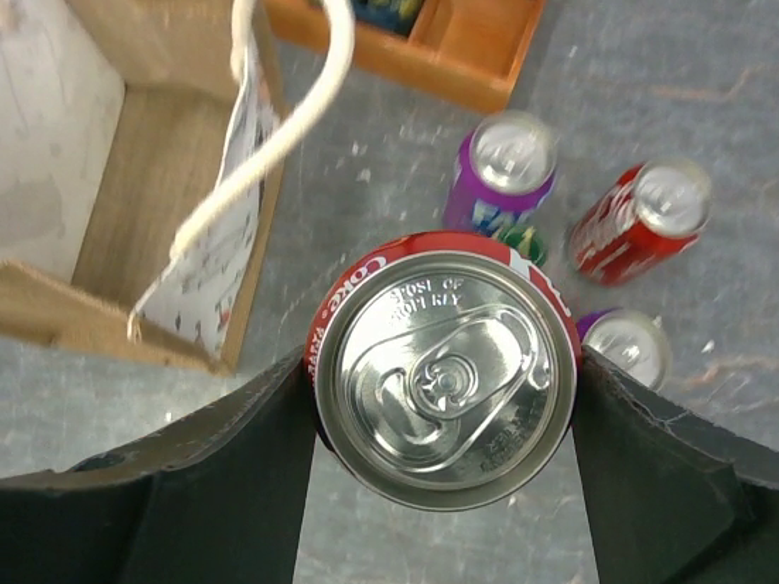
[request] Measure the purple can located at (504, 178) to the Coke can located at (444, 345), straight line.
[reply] 236 millimeters
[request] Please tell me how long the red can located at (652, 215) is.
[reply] 111 millimeters
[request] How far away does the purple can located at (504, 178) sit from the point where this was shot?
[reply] 337 millimeters
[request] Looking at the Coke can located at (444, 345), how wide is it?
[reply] 60 millimeters
